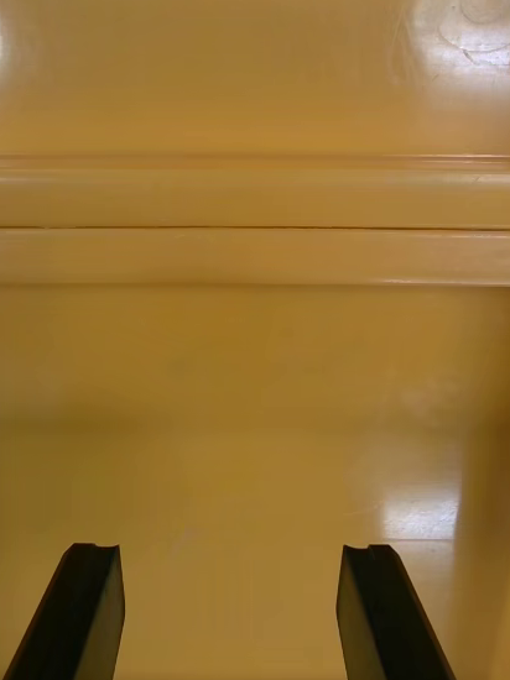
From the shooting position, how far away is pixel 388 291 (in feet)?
0.667

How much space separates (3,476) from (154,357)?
0.095 metres

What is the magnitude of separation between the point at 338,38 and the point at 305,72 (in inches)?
0.63

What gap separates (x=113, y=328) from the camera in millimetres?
204

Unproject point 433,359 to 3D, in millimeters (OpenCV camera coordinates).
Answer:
(77, 8, 214)

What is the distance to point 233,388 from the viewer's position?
0.705ft

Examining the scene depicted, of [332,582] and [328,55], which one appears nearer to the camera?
[328,55]

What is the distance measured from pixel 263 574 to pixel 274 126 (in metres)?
0.209

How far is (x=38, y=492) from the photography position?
8.97 inches

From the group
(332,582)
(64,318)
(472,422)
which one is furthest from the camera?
(332,582)

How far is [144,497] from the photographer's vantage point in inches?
9.09

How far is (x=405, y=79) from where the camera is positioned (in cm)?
17.8

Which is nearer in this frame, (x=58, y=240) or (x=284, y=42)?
(x=58, y=240)

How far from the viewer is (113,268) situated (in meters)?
0.131

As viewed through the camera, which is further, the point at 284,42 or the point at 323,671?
the point at 323,671

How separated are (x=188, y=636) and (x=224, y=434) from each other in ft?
0.397

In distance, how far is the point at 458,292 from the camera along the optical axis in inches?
8.05

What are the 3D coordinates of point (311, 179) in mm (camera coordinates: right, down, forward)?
(15, -42, 127)

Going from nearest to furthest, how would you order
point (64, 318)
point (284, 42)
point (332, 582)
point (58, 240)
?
point (58, 240)
point (284, 42)
point (64, 318)
point (332, 582)

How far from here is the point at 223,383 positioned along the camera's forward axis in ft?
0.701

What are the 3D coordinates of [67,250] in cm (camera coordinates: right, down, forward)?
(-5.1, -2.4, 12.9)

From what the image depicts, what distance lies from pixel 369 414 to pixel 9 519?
178 millimetres

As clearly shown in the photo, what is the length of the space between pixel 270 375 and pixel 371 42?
0.440 feet
